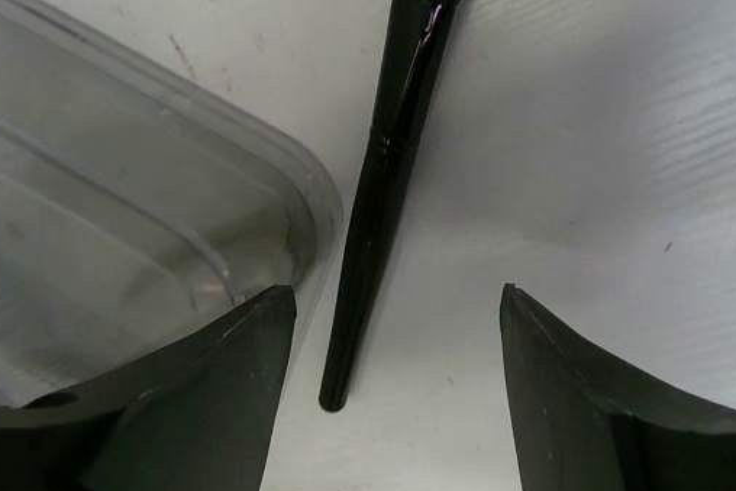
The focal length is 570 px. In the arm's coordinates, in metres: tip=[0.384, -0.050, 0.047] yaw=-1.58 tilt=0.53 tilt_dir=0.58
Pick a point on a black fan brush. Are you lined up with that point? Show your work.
Black fan brush: at (386, 158)
Spot straight below the gripper: (432, 246)
Gap right in the picture: about -0.012 m
Gap up in the picture: about 0.030 m
Picture right, in the arm's axes = (cos(yaw), sin(yaw)) = (cos(-1.58), sin(-1.58)) = (-0.009, -1.000)
Picture up, in the arm's axes = (-sin(yaw), cos(yaw)) = (1.000, -0.009)
Move = gap right * picture right + gap up * picture up = -0.012 * (-0.009, -1.000) + 0.030 * (1.000, -0.009) = (0.030, 0.012) m
New position = tip + move = (0.384, -0.050) + (0.030, 0.012) = (0.414, -0.038) m
Distance to move = sqrt(0.030^2 + 0.012^2) = 0.032 m
Lined up (within 0.02 m)? 0.032 >= 0.02, so no
